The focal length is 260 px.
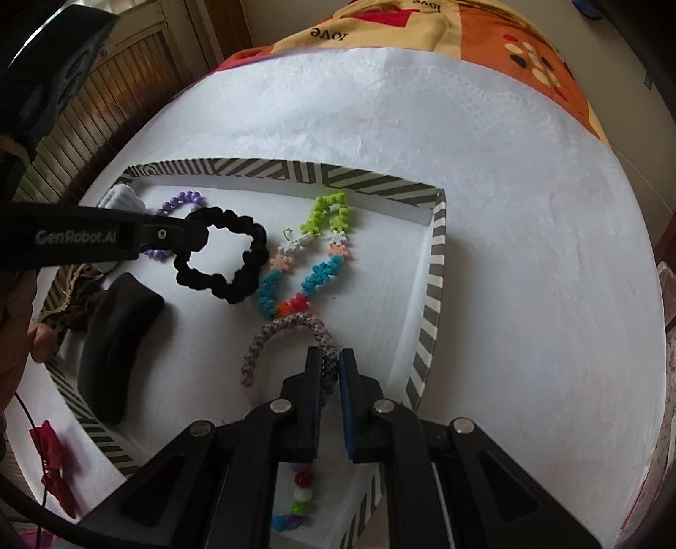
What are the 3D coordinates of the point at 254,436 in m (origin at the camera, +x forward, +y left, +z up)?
(0.064, 0.021, -0.043)

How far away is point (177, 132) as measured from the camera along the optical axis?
0.918 ft

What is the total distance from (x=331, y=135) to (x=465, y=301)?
0.614 feet

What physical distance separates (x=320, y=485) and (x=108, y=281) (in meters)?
0.244

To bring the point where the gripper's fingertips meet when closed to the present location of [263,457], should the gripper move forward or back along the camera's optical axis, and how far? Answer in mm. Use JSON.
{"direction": "back", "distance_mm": 73}

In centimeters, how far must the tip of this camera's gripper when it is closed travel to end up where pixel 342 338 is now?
1.8

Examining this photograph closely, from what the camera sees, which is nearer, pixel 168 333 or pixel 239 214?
pixel 168 333

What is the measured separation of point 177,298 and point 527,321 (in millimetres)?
243

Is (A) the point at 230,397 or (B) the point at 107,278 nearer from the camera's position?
(A) the point at 230,397

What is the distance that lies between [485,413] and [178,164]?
0.305 metres

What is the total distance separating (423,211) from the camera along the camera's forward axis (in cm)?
15.7

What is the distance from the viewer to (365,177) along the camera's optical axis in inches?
5.98

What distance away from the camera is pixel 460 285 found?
0.491 ft

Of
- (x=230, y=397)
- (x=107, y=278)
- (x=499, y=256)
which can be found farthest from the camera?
(x=107, y=278)

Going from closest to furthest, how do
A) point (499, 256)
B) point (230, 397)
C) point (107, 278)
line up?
point (230, 397)
point (499, 256)
point (107, 278)

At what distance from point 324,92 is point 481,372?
289 mm

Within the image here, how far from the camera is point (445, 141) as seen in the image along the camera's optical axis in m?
0.189

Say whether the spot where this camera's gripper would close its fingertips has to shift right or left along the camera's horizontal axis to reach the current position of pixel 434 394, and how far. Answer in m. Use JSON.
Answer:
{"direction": "right", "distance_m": 0.058}

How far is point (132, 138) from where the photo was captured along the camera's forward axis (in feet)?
1.029

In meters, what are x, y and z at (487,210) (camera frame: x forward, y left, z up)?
(0.170, -0.127, 0.061)

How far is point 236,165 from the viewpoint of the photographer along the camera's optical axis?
0.177 m

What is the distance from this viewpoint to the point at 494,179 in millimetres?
178

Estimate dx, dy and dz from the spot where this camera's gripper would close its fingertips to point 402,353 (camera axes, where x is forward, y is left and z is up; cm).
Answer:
(0.4, -4.0, 0.1)

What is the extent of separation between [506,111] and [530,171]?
7.0 centimetres

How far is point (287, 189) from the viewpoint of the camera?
0.608ft

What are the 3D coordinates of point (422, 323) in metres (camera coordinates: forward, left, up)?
(0.119, -0.046, -0.017)

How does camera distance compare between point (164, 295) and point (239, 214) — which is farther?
point (239, 214)
